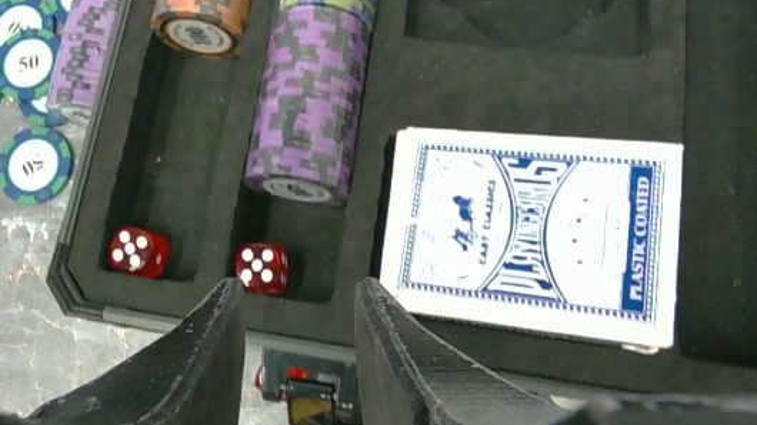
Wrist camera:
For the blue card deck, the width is 6.5 cm.
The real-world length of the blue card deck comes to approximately 9.3 cm.
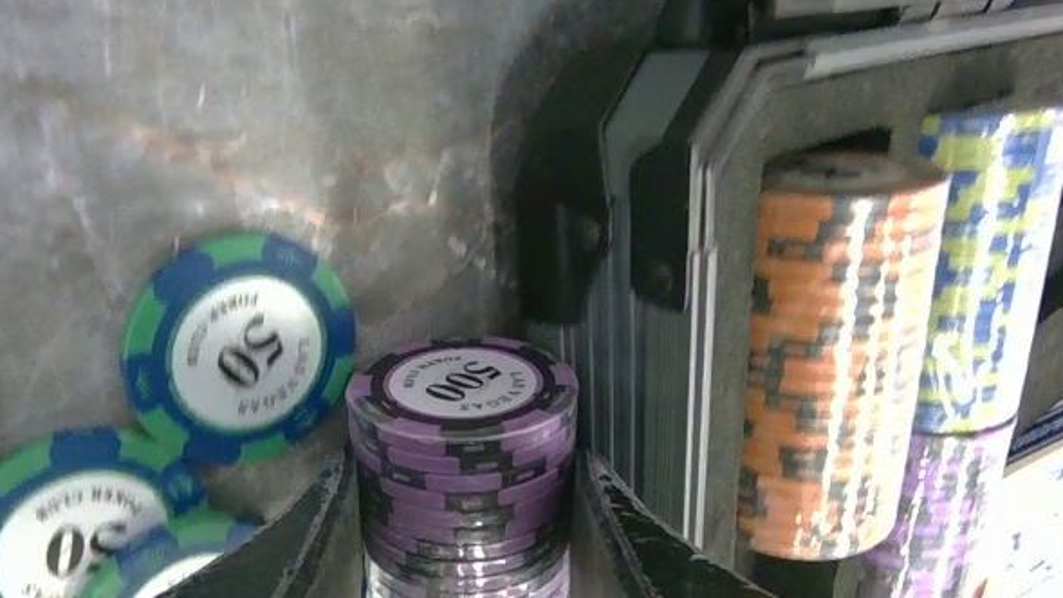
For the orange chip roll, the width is 3.0 cm.
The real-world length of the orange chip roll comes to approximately 7.4 cm.
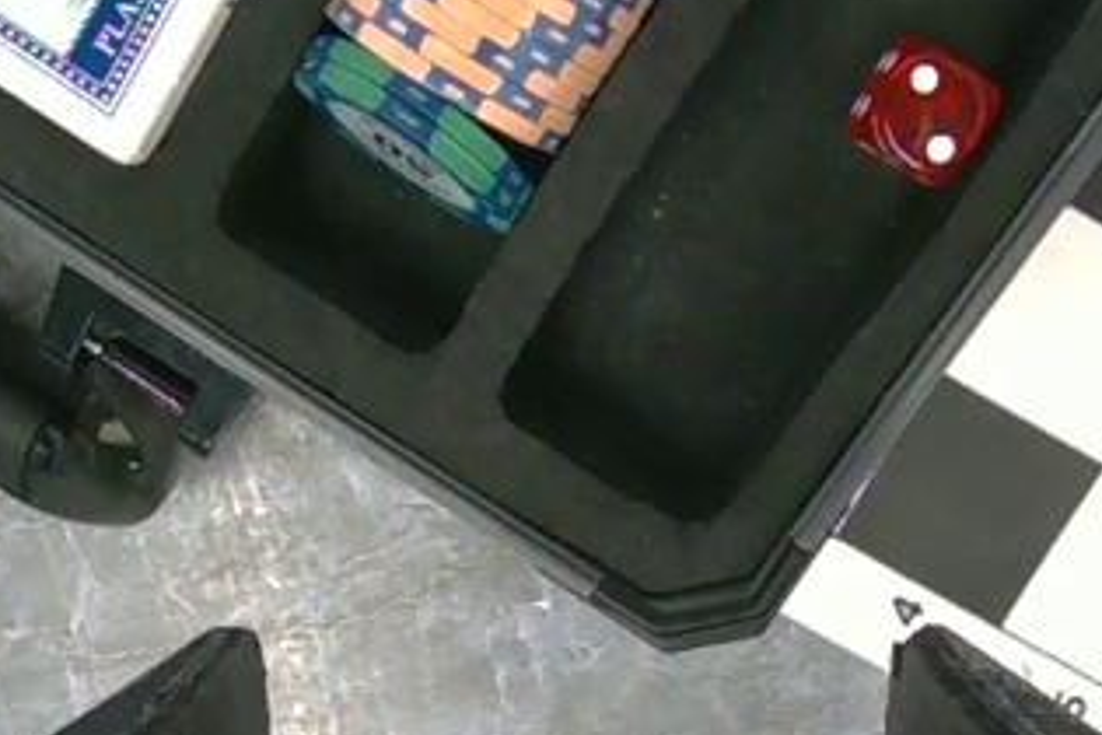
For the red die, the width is 2.0 cm.
